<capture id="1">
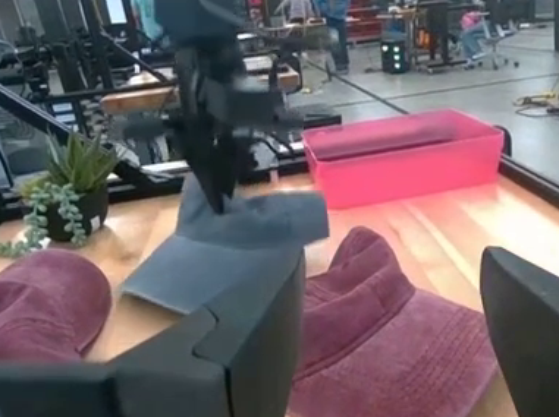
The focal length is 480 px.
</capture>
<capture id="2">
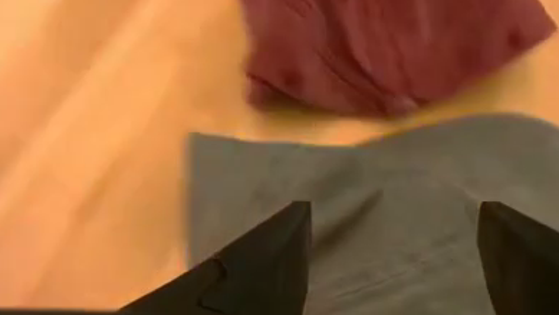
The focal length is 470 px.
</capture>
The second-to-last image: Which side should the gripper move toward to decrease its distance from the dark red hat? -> left
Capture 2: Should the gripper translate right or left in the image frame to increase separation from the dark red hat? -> left
